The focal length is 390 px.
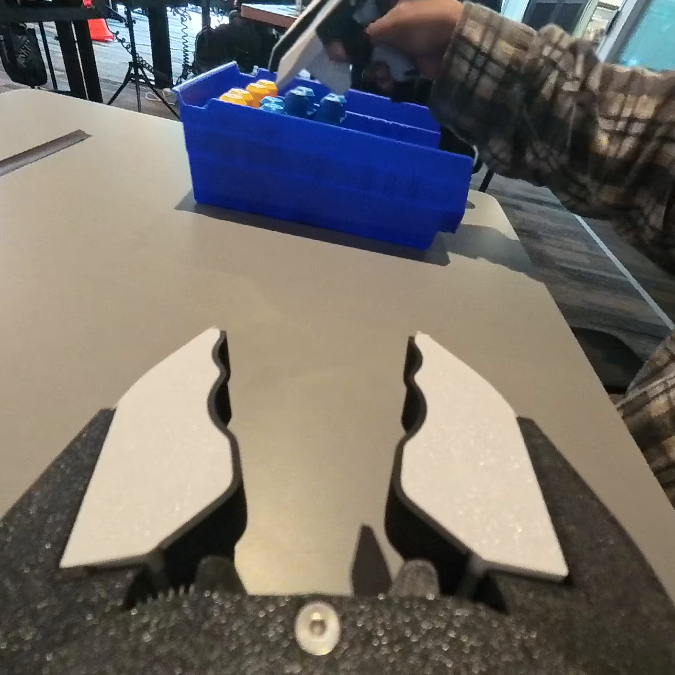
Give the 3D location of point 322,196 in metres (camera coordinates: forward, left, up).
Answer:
(0.409, 0.017, 0.143)

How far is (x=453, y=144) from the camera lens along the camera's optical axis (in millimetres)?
793

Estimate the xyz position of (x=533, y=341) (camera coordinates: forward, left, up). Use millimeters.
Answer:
(349, -171, -6)

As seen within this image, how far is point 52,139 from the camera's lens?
479 millimetres

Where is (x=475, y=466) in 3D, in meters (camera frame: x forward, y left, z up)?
(0.077, -0.028, -0.026)

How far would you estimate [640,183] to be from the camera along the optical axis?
0.390 meters

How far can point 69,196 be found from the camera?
38.1cm

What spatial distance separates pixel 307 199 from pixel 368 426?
26.9cm

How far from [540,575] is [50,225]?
0.418 metres

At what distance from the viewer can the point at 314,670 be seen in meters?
0.043

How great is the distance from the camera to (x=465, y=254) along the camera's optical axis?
0.460 metres

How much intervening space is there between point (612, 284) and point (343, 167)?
8.285 ft

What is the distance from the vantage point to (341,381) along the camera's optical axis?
0.263 meters

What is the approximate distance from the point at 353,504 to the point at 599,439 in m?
0.190

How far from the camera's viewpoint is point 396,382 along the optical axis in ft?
0.901

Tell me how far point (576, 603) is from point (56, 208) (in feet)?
1.496

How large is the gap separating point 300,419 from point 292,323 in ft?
0.306

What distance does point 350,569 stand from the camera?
6.78 inches
